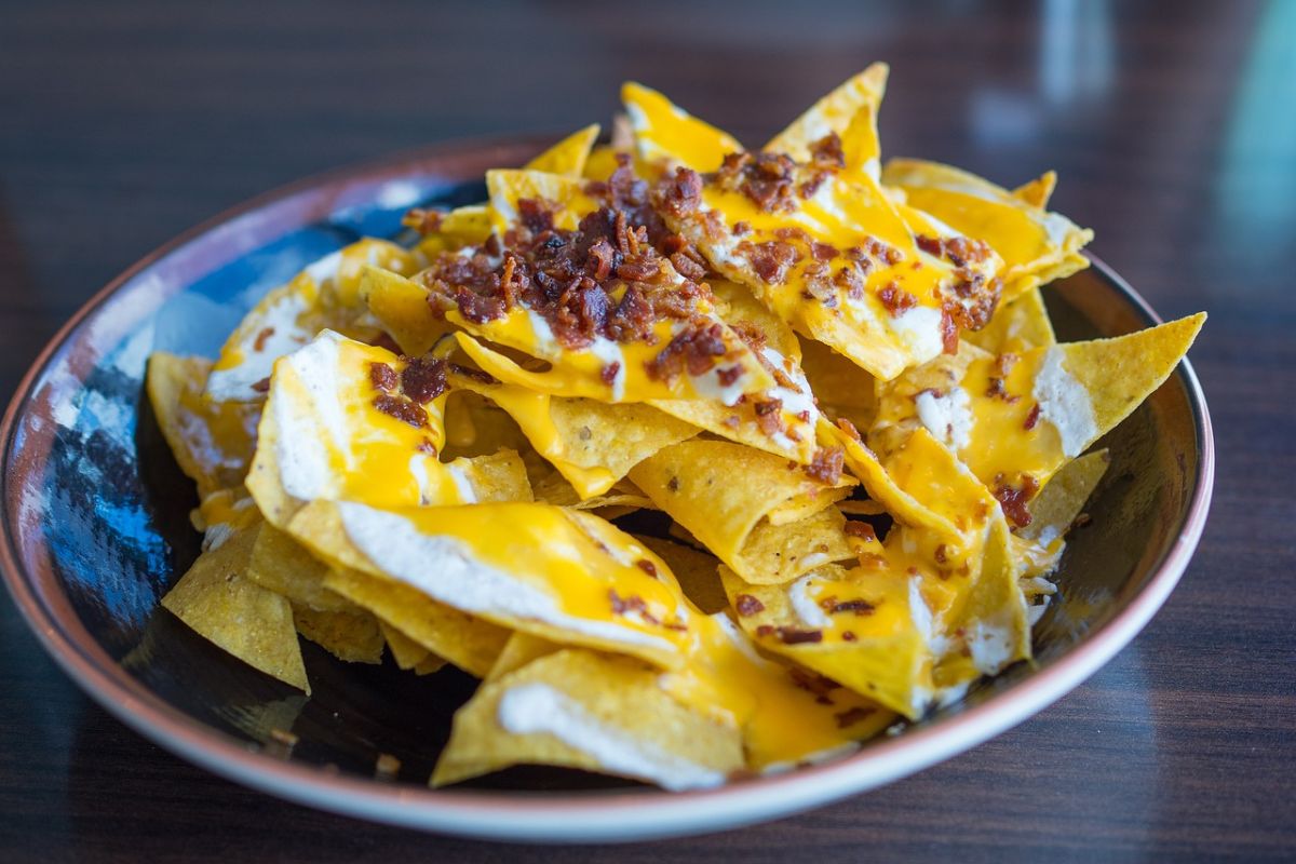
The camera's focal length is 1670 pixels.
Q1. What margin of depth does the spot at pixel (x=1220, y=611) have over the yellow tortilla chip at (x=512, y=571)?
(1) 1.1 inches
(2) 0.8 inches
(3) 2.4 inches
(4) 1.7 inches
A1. (3)

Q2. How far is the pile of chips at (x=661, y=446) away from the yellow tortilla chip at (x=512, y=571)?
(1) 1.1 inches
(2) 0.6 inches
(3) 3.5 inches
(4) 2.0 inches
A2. (4)

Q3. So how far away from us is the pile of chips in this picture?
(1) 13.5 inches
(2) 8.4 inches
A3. (1)

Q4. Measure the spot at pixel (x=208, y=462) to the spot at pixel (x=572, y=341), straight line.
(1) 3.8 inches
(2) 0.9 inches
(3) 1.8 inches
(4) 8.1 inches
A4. (1)

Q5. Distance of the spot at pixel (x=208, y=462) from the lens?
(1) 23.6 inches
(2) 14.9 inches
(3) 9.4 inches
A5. (2)

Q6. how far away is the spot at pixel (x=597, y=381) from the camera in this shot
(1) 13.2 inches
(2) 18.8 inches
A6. (1)

